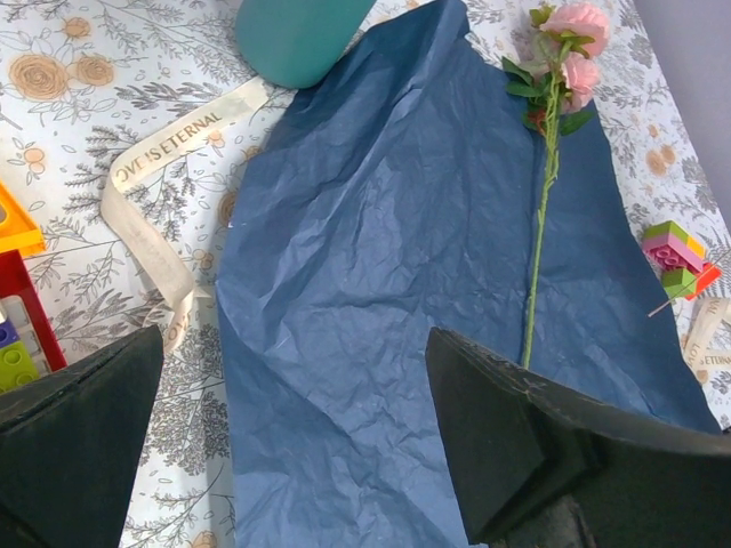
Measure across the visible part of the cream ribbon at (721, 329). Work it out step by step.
Real size ≈ 9.1 cm
Opposite edges: (720, 298), (724, 369)
Size in the image = √((724 − 720)² + (369 − 298)²) = 71 px
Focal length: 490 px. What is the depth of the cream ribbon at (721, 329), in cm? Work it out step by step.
Distance = focal length × real size / size in the image = 490 × 9.1 / 71 = 62.8 cm
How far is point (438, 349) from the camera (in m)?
0.14
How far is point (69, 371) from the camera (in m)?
0.10
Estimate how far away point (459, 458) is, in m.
0.12
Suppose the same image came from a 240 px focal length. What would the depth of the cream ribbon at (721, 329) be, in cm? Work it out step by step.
Distance = focal length × real size / size in the image = 240 × 9.1 / 71 = 30.8 cm
